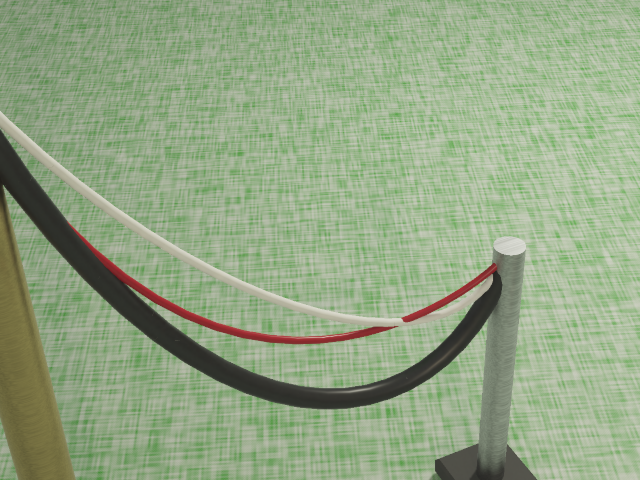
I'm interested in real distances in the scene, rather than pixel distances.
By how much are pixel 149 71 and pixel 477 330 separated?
0.773m

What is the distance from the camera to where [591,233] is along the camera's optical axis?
0.987 meters

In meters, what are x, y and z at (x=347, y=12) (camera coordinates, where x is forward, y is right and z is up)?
(1.423, 0.037, 0.307)

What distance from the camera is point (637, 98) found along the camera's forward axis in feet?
3.929

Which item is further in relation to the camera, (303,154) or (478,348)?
(303,154)

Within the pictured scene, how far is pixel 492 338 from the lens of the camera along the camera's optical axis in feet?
2.141

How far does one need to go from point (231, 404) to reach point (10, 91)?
0.622 m

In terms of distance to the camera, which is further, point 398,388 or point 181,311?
point 398,388

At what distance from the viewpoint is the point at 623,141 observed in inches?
44.14

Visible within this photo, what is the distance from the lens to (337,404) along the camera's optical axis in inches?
24.33

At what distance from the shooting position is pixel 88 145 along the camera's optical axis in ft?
3.785

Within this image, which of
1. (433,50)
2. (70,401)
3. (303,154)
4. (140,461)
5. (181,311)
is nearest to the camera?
(181,311)

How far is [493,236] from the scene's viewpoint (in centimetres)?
98.8

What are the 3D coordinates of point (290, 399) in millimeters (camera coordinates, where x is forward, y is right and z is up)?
(599, -17, -91)

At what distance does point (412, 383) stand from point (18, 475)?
234mm

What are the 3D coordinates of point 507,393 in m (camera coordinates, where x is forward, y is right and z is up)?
(0.678, 0.121, -0.099)

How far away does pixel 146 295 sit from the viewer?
0.522 m

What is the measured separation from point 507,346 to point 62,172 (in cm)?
31.1

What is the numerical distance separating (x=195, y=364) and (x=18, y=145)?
2.238 ft

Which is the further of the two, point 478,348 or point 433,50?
point 433,50

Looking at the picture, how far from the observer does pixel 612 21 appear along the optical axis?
4.494ft

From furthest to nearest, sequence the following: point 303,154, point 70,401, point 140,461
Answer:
point 303,154
point 70,401
point 140,461

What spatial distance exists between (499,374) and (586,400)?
173 millimetres
